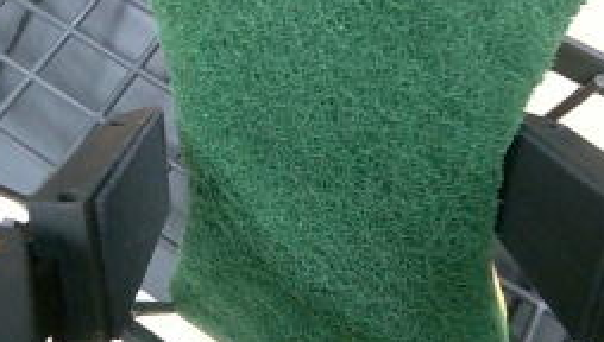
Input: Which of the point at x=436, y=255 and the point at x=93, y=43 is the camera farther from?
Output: point at x=93, y=43
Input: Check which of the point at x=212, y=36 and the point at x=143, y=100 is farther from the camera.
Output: point at x=143, y=100
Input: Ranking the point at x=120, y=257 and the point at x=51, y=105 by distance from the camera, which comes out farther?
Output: point at x=51, y=105
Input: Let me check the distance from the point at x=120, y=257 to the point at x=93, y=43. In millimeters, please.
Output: 107
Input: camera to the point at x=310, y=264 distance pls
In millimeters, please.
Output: 90
